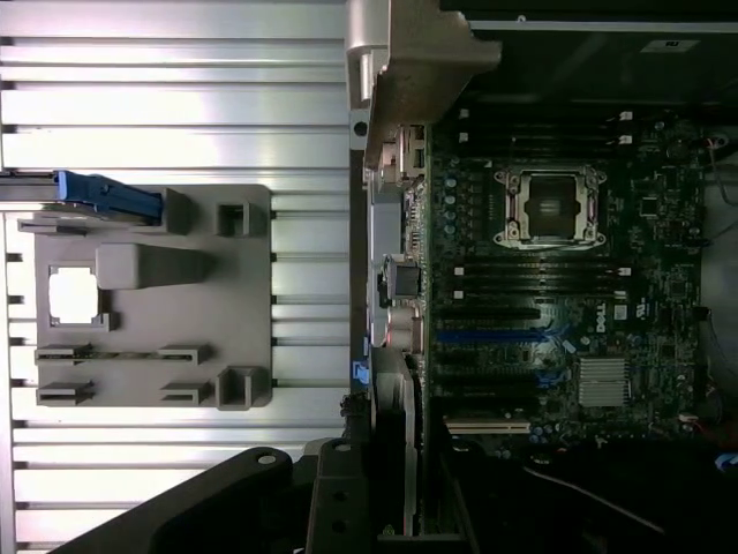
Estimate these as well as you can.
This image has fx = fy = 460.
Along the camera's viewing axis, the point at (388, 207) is 25.8 centimetres out.
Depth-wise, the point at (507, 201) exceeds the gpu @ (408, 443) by 28.2 centimetres.
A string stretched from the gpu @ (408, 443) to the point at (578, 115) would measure 38.3 centimetres.
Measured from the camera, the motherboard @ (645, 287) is 41.4 centimetres away.
